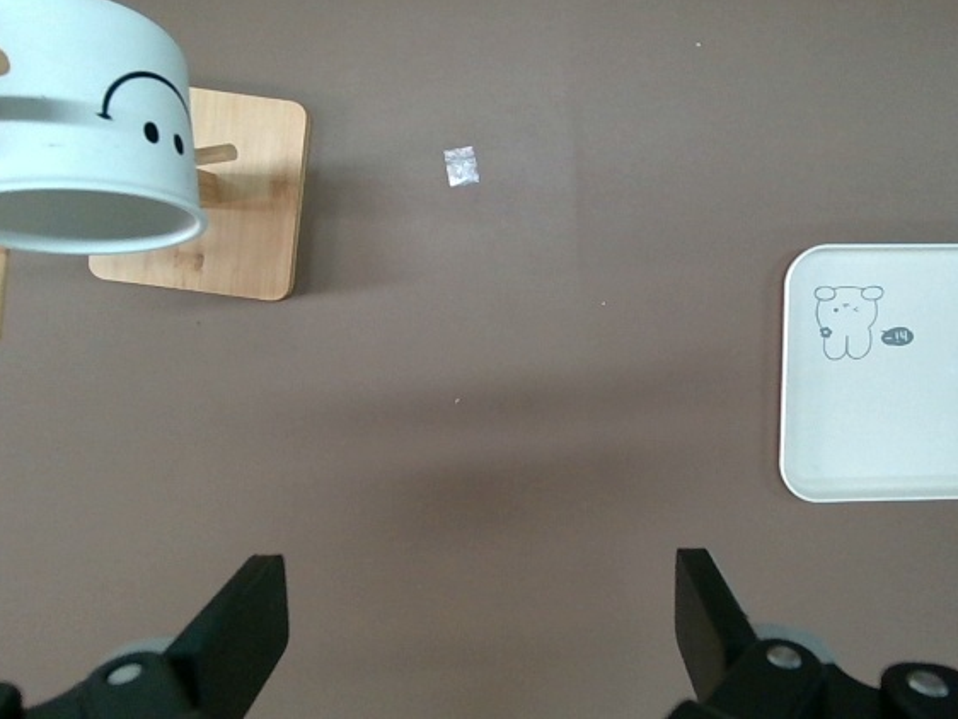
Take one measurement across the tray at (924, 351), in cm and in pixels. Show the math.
Real span ≈ 22.0 cm
Opposite edges: (923, 245), (924, 497)
Span in pixels = √((924 − 923)² + (497 − 245)²) = 252 px
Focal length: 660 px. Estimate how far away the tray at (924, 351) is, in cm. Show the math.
Depth = focal length × real span / span in pixels = 660 × 22.0 / 252 = 57.6 cm
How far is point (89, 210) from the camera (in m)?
0.307
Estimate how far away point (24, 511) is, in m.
0.555
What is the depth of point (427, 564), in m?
0.568
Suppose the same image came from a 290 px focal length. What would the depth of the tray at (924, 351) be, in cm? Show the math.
Depth = focal length × real span / span in pixels = 290 × 22.0 / 252 = 25.3 cm
